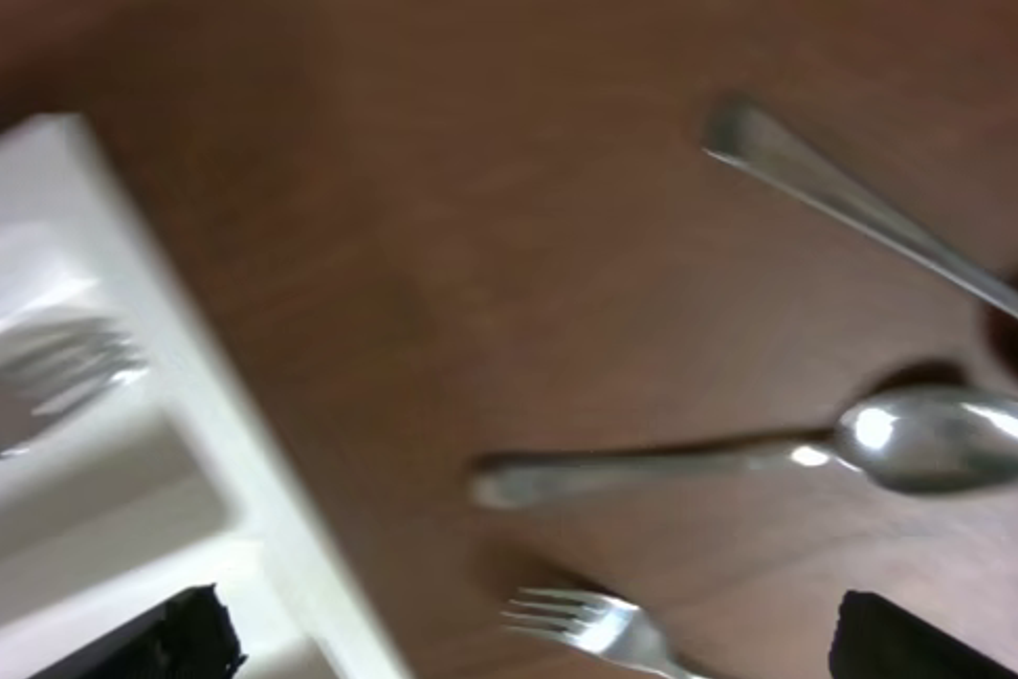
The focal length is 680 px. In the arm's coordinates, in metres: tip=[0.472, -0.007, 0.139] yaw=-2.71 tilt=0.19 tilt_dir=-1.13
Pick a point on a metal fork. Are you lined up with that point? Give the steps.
Metal fork: at (40, 386)
Spot straight below the gripper: (528, 377)
Offset right in the image ≈ -0.163 m
Offset up in the image ≈ -0.001 m
Image right, in the arm's axes = (cos(yaw), sin(yaw)) = (cos(-2.71), sin(-2.71)) = (-0.908, -0.418)
Image up, in the arm's axes = (-sin(yaw), cos(yaw)) = (0.418, -0.908)
Move = offset right × image right + offset up × image up = -0.163 × (-0.908, -0.418) + (-0.001) × (0.418, -0.908) = (0.148, 0.069) m
Goal = tip + move = (0.472, -0.007) + (0.148, 0.069) = (0.620, 0.062) m
Length of the move = √(0.148² + 0.069²) = 0.163 m
Lined up (within 0.02 m)? 0.163 ≥ 0.02, so no
